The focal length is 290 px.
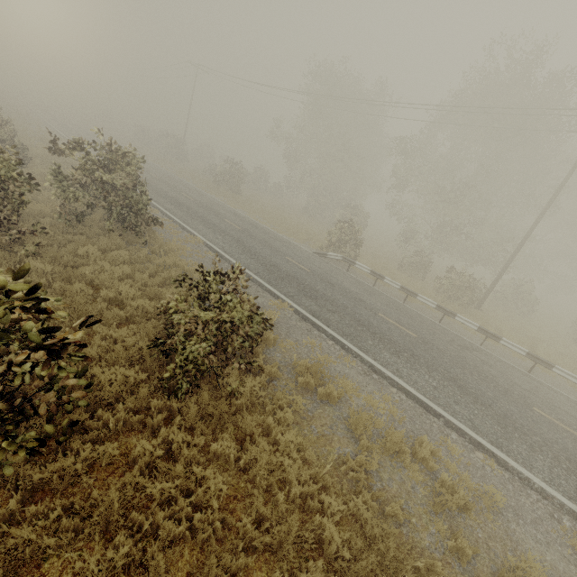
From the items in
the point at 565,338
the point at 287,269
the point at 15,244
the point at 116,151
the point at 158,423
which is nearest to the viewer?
the point at 158,423

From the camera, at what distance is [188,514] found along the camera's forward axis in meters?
4.04

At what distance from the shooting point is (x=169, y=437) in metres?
4.64

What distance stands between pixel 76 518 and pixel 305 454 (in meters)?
3.61

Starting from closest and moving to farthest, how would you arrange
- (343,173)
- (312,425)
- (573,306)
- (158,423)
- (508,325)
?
(158,423), (312,425), (508,325), (343,173), (573,306)

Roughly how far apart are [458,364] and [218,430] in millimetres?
9143

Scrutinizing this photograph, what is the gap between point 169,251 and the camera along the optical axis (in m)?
11.7

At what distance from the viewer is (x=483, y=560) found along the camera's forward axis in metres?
4.78

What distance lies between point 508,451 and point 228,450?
22.9 feet

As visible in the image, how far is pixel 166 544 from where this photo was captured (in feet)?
11.6

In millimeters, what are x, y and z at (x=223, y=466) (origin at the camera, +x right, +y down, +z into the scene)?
(-1127, 3069, 4973)

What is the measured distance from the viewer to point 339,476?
5441 mm

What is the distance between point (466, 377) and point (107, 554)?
10.5 metres

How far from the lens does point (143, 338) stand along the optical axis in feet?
22.0

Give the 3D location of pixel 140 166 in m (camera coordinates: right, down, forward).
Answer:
(-5.71, -4.70, 11.11)

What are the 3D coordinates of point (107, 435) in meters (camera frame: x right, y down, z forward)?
(-2.93, 2.38, 4.68)

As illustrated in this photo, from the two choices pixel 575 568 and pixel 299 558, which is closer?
pixel 299 558

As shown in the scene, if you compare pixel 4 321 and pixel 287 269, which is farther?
pixel 287 269

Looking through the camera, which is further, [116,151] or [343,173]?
[343,173]

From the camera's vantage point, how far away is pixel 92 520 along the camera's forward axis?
11.0ft

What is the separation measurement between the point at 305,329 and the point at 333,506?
559 cm

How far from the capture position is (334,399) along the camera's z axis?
6871 millimetres

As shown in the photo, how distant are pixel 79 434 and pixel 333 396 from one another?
16.3 feet
